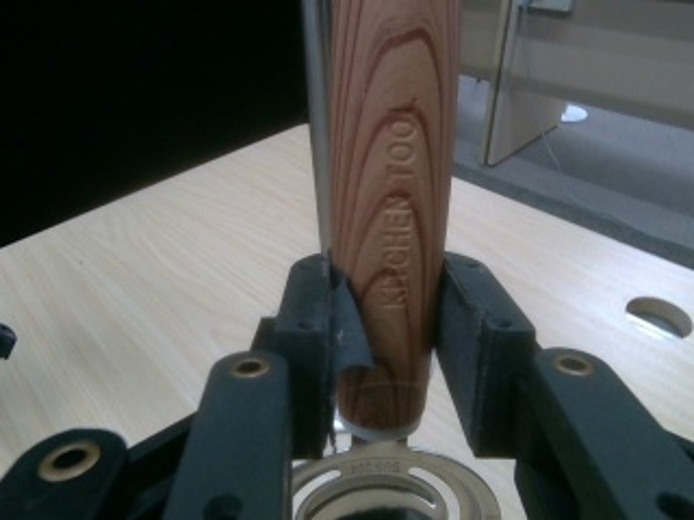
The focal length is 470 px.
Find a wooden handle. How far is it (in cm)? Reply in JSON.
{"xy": [395, 35], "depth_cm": 8.0}
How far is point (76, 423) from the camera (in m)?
0.347
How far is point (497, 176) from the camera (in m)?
2.030
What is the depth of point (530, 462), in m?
0.072
